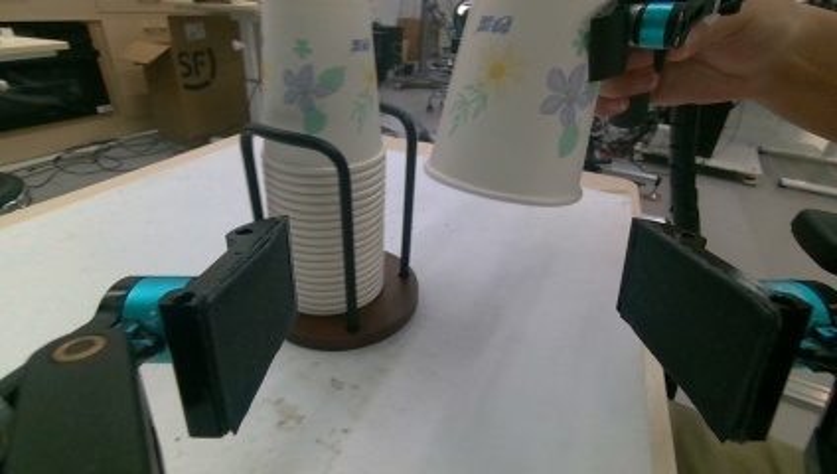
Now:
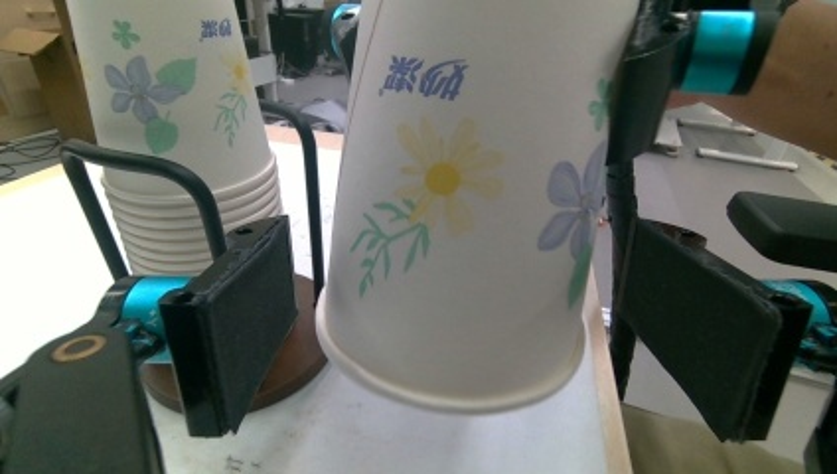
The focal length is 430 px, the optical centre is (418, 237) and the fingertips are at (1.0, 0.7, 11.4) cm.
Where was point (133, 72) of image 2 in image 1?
[303, 75]
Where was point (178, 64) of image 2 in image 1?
[334, 70]
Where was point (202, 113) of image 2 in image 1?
[344, 107]
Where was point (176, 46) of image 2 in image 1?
[334, 57]
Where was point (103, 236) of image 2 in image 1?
[255, 198]
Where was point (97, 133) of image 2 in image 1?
[267, 119]
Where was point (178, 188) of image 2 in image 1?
[325, 160]
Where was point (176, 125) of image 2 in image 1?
[326, 114]
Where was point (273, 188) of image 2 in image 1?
[381, 172]
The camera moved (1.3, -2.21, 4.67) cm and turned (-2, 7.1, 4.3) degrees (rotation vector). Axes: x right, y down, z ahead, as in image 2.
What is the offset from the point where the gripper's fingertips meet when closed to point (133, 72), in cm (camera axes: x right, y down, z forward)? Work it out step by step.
In image 1: (303, 75)
Lens distortion: small
With the camera's turn undone = (303, 75) rotated by (2, -7.1, -4.3) degrees = (228, 62)
Parallax in x = 228 - 133 = 95 px
Pixels from centre = 228 - 418 = -190 px
Depth = (focal length · move right - pixels from centre · move ahead) / parallax = (430 · 1.3 - (-190) · 4.67) / 95 = (559 - (-887.3)) / 95 = 1446.3 / 95 = 15.2 cm
Right of the camera ≈ -10.2 cm
Down from the camera ≈ -5.9 cm
From the fingertips = (right, down, depth) - fingertips = (-10.2, -5.9, 15.2) - (1.0, 0.7, 11.4) = (-11.2, -6.6, 3.8) cm
If I closed now, would that point be between the fingertips? no
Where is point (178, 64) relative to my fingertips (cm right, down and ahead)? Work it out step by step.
In image 1: (334, 70)
Lens distortion: small
With the camera's turn undone = (334, 70) rotated by (2, -7.1, -4.3) degrees = (262, 55)
Parallax in x = 262 - 178 = 84 px
Pixels from centre = 262 - 418 = -156 px
Depth = (focal length · move right - pixels from centre · move ahead) / parallax = (430 · 1.3 - (-156) · 4.67) / 84 = (559 - (-728.52)) / 84 = 1287.52 / 84 = 15.3 cm
Right of the camera = (x - centre x) · depth / focal length = (178 - 418) · 15.3 / 430 = -8.5 cm
Down from the camera = (y - centre y) · depth / focal length = (64 - 237) · 15.3 / 430 = -6.2 cm
From the fingertips = (right, down, depth) - fingertips = (-8.5, -6.2, 15.3) - (1.0, 0.7, 11.4) = (-9.5, -6.9, 3.9) cm
If I closed now, would that point be between the fingertips? no
